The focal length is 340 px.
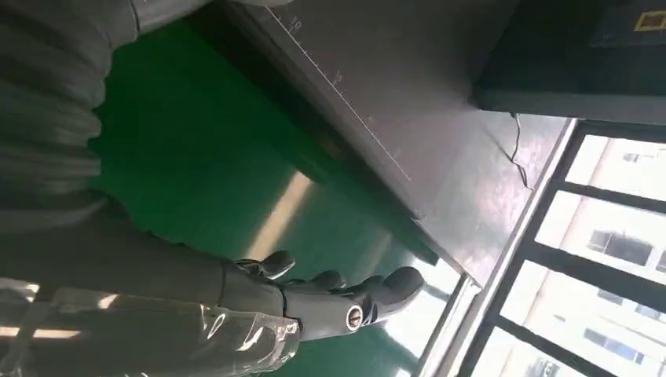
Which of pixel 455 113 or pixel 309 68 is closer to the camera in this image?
pixel 309 68

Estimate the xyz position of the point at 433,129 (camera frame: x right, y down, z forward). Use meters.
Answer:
(0.104, -0.063, 0.352)

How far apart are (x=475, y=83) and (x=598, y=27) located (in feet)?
0.375

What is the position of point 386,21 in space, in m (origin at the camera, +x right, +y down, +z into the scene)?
(0.041, -0.134, 0.268)

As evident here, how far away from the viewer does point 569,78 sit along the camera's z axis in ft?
1.017

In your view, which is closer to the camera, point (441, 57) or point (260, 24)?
point (260, 24)

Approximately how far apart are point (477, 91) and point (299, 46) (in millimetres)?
243

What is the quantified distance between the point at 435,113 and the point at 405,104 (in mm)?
53

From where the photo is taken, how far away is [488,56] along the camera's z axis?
15.04 inches

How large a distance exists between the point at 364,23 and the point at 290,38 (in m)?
0.069

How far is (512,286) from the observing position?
237.1cm

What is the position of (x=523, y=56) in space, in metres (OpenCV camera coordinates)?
(0.199, -0.140, 0.352)

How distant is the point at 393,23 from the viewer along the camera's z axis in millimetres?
274

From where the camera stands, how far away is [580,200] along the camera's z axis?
2.424 meters

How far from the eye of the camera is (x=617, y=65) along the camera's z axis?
0.945ft

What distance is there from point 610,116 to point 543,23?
125 millimetres

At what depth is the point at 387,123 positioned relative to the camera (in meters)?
0.300

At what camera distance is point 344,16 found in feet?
0.787

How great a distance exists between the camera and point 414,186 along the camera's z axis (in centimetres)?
35.5

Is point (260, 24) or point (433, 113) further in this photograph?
point (433, 113)

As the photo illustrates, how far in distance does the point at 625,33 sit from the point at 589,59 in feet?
0.105
